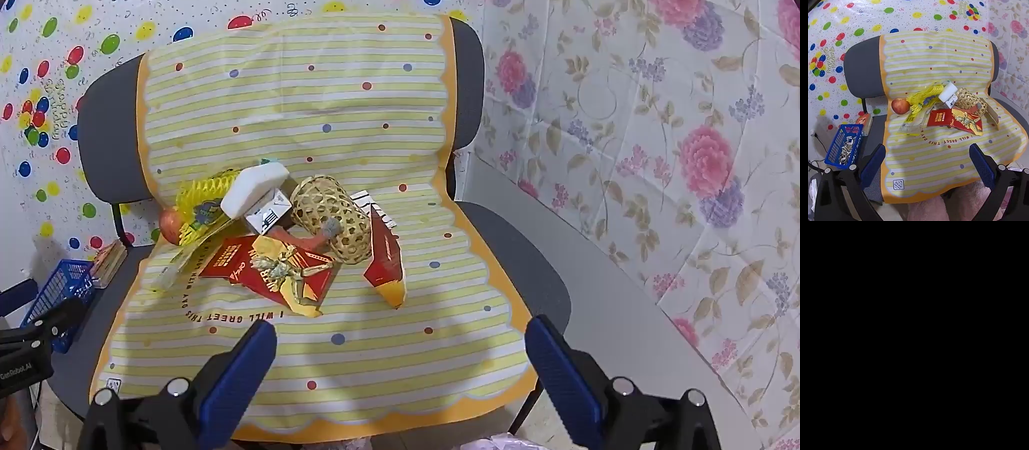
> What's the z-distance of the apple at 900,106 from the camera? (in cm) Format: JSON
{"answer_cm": 42.6}
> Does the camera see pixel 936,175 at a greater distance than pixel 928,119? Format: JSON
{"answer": false}
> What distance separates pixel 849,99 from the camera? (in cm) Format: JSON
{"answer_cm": 53.5}
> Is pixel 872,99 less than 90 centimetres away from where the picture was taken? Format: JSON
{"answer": true}
